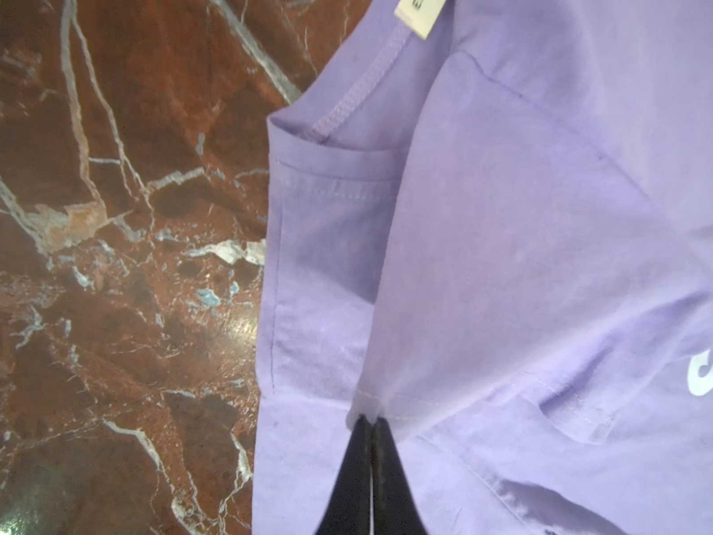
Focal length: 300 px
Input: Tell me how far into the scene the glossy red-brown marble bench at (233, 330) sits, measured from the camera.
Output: around 151mm
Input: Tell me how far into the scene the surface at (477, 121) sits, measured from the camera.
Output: around 124mm
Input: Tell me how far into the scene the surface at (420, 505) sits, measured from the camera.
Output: around 168mm
